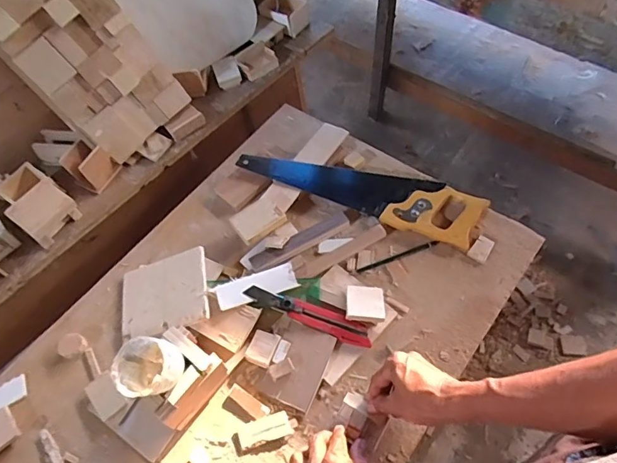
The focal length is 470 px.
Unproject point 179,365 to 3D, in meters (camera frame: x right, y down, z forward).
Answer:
(-0.160, 0.166, 0.578)

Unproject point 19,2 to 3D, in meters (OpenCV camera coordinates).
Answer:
(-0.427, -0.338, 0.688)

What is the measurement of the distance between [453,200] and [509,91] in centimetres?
134.7

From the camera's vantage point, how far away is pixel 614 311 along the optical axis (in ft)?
4.54

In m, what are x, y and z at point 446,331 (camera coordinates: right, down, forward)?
(0.192, 0.140, 0.652)

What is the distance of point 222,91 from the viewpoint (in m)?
0.92

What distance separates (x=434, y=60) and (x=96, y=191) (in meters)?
1.66

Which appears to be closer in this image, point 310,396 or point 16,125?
point 310,396

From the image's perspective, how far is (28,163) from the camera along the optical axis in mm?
804

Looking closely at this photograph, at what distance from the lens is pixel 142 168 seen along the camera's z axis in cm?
83.7

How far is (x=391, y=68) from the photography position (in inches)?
65.40

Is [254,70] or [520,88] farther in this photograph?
[520,88]

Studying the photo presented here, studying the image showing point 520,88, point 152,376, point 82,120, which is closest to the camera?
point 152,376

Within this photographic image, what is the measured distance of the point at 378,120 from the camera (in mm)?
1858

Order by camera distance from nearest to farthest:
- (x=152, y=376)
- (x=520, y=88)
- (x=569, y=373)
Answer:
(x=569, y=373)
(x=152, y=376)
(x=520, y=88)

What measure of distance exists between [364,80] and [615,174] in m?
1.00

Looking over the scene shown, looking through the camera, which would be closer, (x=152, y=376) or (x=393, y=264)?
(x=152, y=376)

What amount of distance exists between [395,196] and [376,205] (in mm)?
34

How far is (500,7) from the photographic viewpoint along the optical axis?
1.22 metres

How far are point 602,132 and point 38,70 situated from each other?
70.78 inches

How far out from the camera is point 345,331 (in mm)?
648

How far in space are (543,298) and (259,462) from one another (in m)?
1.14

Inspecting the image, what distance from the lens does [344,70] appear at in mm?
1974
